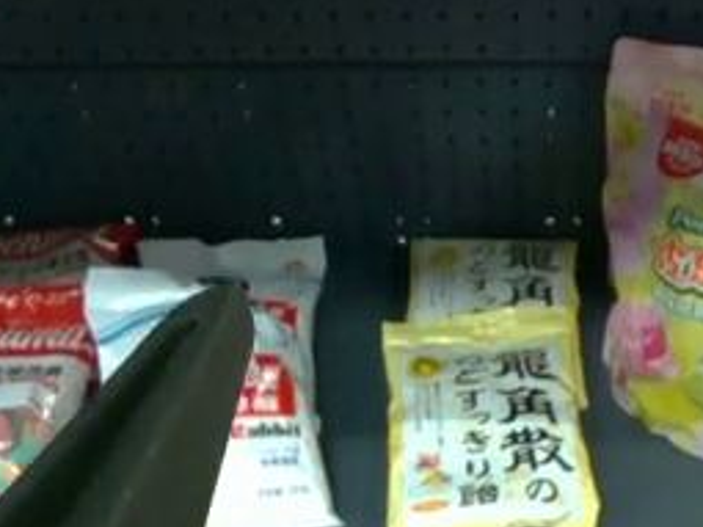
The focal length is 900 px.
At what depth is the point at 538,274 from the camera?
66.0 centimetres

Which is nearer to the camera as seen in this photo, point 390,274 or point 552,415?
point 552,415

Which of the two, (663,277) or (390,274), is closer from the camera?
(663,277)

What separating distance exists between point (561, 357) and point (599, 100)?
18.3cm

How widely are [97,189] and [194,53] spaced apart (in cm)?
14.7

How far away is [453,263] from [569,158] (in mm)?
116

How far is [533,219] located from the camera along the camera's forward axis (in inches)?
27.32

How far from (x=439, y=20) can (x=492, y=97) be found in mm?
64

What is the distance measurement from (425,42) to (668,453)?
0.318 m

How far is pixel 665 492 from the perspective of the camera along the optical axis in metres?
0.529

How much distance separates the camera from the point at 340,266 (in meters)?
0.722

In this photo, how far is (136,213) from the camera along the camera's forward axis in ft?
2.479

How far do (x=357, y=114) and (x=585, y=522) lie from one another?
330 mm

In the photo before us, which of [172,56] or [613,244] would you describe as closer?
[613,244]

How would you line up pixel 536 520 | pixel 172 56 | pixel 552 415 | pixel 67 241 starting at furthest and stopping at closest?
pixel 67 241
pixel 172 56
pixel 552 415
pixel 536 520

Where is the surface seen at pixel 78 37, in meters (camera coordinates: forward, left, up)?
(0.675, 0.177, 0.149)

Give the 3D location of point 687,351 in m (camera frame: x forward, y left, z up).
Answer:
(0.516, -0.199, -0.052)

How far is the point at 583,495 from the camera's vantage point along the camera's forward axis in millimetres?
515

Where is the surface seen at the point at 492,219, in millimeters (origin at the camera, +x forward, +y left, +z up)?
(701, -108, 33)

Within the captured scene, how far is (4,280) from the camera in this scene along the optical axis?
72.3 centimetres

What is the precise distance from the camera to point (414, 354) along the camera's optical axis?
61.7cm

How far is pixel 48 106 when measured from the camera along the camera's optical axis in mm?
713

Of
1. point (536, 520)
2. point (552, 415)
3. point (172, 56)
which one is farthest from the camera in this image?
point (172, 56)
